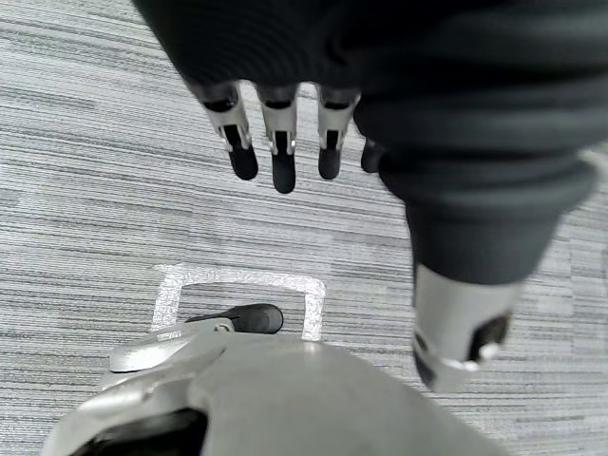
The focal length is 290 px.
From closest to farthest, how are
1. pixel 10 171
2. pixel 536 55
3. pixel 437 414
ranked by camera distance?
pixel 536 55 → pixel 437 414 → pixel 10 171

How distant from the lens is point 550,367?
686 millimetres

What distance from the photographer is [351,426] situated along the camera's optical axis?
0.092 meters

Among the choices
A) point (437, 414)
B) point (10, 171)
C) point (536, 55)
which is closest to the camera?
point (536, 55)

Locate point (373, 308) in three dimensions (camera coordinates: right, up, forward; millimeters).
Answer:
(126, -151, 593)

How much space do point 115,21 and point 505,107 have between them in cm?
74.6

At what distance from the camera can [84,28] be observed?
52.5cm

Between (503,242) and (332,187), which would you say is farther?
(332,187)

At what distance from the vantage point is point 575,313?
28.48 inches

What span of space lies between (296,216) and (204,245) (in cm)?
18.5

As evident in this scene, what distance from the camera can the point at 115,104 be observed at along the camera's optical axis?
1.719 feet

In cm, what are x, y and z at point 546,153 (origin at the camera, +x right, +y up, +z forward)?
(3.3, 1.2, 4.1)

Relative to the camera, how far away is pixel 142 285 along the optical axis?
50.5cm

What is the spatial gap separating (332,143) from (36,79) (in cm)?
63.7

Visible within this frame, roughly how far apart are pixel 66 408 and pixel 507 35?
2.246 feet

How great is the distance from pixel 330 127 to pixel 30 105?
624mm

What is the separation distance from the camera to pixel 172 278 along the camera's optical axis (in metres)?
0.516

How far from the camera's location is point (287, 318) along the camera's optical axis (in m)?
0.550

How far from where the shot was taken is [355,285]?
0.589 meters

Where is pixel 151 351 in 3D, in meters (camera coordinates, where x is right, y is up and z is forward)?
(-0.116, -0.083, 0.204)

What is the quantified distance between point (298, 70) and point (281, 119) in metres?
0.076

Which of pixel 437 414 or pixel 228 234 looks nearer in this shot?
pixel 437 414

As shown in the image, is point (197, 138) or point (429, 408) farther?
point (197, 138)
